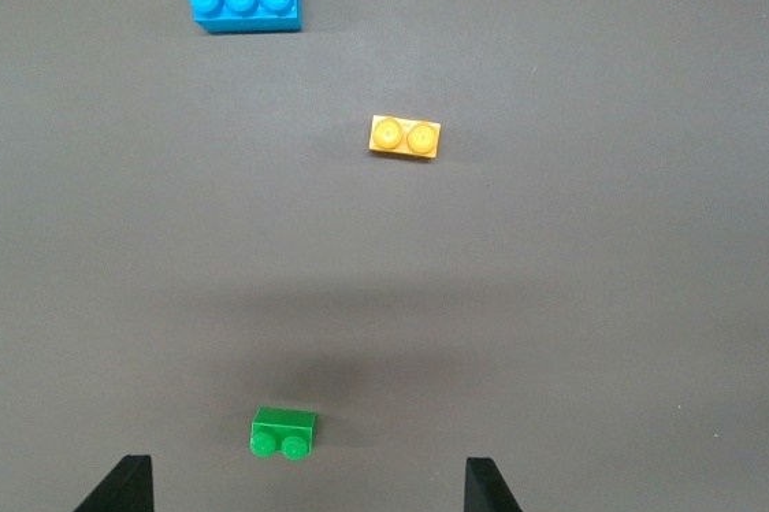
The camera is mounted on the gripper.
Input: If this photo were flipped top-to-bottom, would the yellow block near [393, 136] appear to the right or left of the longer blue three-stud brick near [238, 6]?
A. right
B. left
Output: A. right
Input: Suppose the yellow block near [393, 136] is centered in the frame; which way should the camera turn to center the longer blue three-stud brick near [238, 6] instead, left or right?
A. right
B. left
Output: B. left
